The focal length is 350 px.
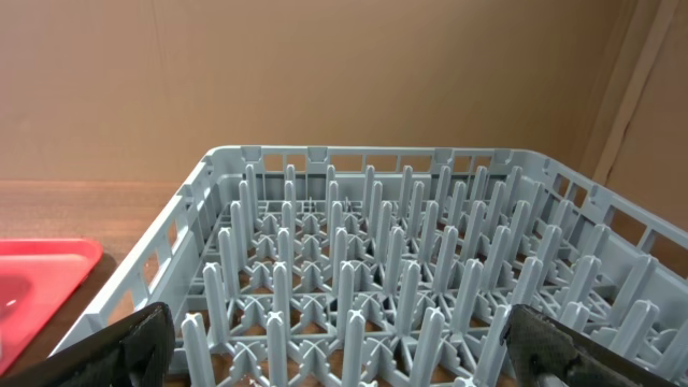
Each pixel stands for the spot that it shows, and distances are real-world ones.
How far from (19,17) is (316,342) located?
0.611 meters

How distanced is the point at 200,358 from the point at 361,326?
103mm

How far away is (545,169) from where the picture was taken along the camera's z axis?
0.507m

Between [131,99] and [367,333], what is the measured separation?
20.06 inches

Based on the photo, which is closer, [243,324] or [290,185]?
[243,324]

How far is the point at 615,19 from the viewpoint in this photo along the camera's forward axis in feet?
1.785

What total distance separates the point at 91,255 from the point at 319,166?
302mm

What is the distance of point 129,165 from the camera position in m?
0.595

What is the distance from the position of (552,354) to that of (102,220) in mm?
560

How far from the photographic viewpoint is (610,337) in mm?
313

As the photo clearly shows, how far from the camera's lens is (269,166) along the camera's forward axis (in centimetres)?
52.4

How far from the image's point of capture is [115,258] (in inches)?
16.21

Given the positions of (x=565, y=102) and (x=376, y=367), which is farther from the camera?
(x=565, y=102)

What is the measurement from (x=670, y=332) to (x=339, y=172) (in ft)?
1.317

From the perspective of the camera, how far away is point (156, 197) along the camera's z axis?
560mm

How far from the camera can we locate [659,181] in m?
0.527

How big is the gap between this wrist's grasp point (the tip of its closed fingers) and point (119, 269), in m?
0.211

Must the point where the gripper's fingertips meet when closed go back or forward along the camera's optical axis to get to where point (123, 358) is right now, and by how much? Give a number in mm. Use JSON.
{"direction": "back", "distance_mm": 22}

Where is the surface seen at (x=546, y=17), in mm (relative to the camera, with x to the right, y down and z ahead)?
(320, -271, 536)

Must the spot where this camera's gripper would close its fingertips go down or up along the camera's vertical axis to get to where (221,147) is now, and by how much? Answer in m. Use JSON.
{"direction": "up", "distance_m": 0.097}

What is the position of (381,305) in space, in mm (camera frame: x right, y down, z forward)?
(40, 111, 342)

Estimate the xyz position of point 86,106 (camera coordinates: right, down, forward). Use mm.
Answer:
(-405, -136, 551)

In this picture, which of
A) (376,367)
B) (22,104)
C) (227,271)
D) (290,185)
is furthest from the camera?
(22,104)

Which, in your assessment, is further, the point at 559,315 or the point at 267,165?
the point at 267,165

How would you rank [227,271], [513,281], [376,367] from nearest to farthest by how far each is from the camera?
[376,367], [227,271], [513,281]

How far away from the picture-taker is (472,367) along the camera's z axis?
0.923 ft

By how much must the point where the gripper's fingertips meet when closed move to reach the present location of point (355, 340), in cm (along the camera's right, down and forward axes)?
(1.0, 6.2, 13.2)
